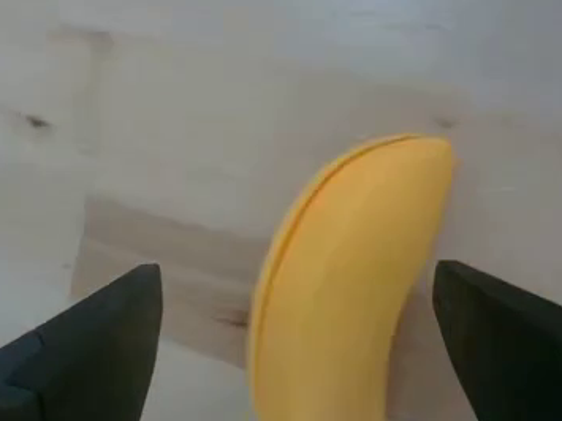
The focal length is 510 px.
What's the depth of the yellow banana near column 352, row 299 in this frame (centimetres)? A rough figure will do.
It's roughly 12 centimetres from the lens.

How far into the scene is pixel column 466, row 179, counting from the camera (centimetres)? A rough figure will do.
I'd estimate 14 centimetres.

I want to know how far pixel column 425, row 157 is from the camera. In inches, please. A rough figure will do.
It's roughly 5 inches from the lens.

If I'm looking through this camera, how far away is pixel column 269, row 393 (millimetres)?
Approximately 126 millimetres.

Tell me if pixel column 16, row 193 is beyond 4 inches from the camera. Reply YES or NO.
YES

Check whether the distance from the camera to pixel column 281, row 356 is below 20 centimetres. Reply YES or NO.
YES

